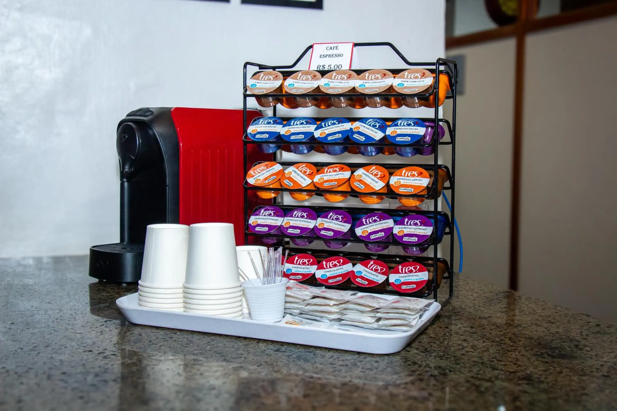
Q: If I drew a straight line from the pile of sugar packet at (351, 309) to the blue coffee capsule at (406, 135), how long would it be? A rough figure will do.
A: 23 centimetres
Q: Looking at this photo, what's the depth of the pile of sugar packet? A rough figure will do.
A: 99 centimetres
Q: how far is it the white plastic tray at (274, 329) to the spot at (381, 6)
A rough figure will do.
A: 69 centimetres
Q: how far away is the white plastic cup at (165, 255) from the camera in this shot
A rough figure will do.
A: 100 centimetres
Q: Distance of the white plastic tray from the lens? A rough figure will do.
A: 95 centimetres
